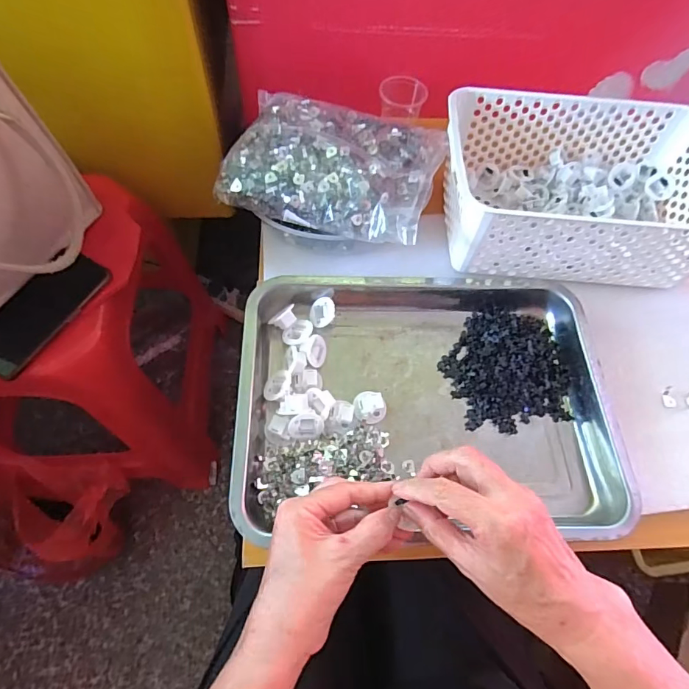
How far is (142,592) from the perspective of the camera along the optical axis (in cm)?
88.5

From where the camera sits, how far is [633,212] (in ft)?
1.916

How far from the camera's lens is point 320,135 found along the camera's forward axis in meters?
0.505

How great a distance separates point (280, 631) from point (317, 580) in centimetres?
3.6

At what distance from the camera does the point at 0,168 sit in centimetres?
46.0

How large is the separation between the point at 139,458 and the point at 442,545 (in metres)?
0.712

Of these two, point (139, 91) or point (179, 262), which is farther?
point (179, 262)

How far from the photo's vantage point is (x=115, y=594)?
89.0 centimetres

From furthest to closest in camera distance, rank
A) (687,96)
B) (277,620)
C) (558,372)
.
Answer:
(687,96)
(558,372)
(277,620)

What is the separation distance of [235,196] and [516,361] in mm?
367

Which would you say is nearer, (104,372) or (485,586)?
(485,586)

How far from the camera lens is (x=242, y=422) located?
41.5 cm

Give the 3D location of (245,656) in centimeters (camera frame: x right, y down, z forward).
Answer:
(-6.1, 19.3, 27.6)

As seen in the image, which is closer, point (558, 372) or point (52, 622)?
point (558, 372)

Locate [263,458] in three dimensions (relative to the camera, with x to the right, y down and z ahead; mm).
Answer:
(-79, 111, 433)

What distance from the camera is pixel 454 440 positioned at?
18.05 inches

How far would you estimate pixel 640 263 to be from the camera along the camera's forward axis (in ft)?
1.666

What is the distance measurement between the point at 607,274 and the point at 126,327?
2.069 feet

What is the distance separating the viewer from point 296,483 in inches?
16.30

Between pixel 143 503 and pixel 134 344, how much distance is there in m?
0.374

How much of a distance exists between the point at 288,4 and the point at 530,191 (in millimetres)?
398

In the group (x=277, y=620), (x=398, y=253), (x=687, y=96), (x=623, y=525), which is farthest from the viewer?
(x=687, y=96)

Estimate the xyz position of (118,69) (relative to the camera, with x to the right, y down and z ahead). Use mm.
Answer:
(-384, -468, 756)
